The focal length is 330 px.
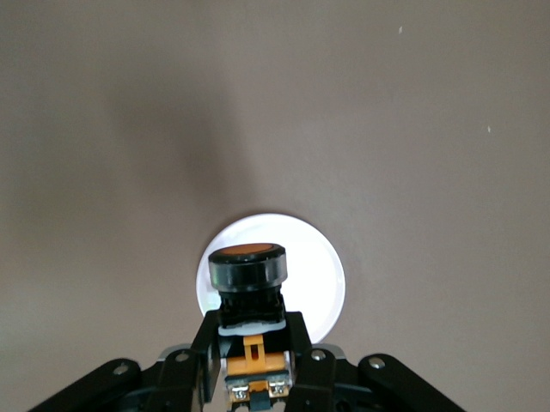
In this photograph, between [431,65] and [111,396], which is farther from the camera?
[431,65]

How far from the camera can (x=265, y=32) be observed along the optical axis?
402 mm

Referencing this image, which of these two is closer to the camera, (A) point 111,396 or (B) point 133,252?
(A) point 111,396

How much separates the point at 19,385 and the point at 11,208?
237 mm

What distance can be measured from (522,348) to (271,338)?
1.548ft

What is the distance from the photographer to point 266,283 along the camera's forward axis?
0.442 feet

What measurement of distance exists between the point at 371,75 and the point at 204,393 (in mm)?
394

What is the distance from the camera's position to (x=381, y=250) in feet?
1.40

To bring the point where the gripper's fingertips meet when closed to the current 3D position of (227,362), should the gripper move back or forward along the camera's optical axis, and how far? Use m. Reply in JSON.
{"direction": "back", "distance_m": 0.034}

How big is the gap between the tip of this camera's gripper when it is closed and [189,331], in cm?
30.6

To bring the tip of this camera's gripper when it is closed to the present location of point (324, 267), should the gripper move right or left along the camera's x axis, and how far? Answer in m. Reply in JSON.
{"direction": "right", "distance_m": 0.070}

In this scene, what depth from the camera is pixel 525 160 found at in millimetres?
419

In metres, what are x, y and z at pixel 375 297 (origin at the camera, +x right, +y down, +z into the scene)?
(0.129, 0.118, 0.432)

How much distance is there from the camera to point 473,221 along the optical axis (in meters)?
0.42

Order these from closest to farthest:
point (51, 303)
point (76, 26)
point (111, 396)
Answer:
point (111, 396) → point (76, 26) → point (51, 303)

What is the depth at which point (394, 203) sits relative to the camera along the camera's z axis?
422mm

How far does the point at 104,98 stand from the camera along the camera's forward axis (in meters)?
0.41

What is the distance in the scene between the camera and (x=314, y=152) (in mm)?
415

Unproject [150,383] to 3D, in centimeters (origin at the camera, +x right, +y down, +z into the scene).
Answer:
(-4.1, 5.8, 10.8)

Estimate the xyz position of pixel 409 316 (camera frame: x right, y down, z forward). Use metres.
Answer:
(0.174, 0.143, 0.435)

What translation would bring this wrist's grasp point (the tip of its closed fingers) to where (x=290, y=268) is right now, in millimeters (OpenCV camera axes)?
(27, 17, 257)

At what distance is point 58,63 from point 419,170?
1.526 ft

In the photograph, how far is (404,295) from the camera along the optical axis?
43.2 centimetres

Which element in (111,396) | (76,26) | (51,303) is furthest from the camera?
(51,303)

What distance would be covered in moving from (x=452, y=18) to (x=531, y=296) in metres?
0.37

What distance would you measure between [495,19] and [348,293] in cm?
38.5

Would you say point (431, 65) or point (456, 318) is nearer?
point (431, 65)
